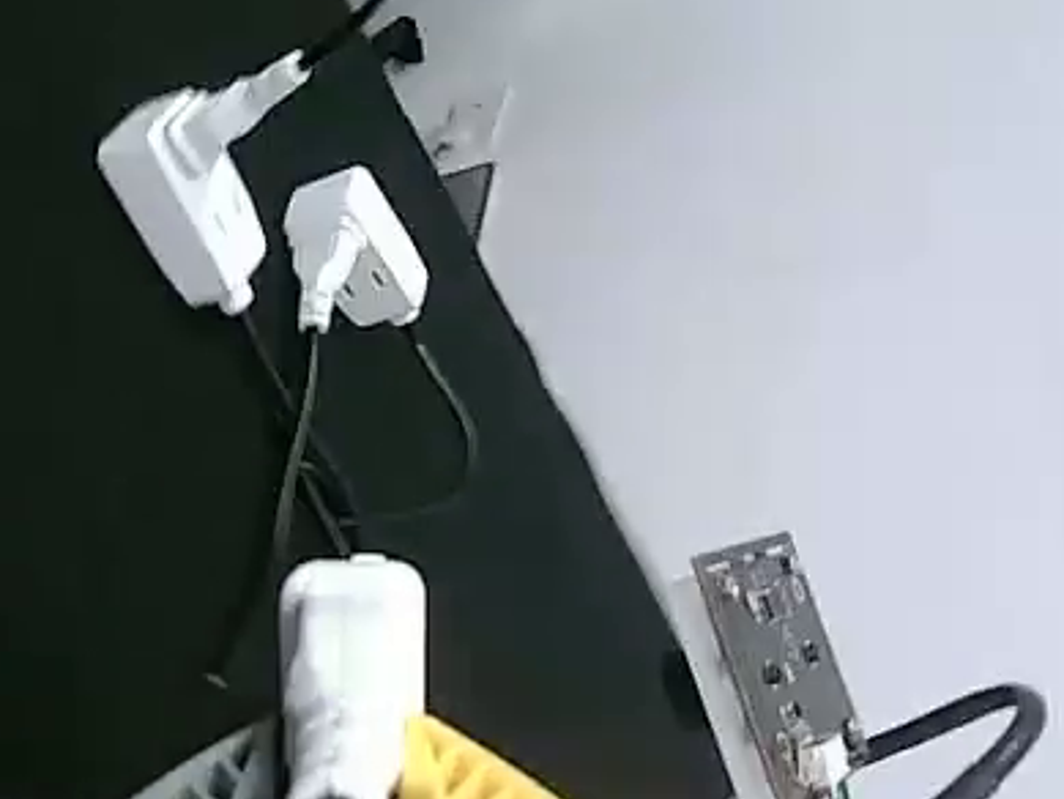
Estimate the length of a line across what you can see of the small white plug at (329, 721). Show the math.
Actual span ≈ 1.2 cm
Edges: (285, 721), (406, 721)
Apparent span = 406 - 285 = 121 px
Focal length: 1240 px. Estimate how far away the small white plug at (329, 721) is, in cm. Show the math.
Distance from the camera = focal length * actual span / apparent span = 1240 * 1.2 / 121 = 12.3 cm
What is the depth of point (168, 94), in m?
0.35
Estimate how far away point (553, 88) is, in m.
1.12
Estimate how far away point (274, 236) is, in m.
0.36
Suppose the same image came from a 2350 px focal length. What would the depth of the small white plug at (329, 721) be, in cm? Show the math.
Distance from the camera = focal length * actual span / apparent span = 2350 * 1.2 / 121 = 23.3 cm
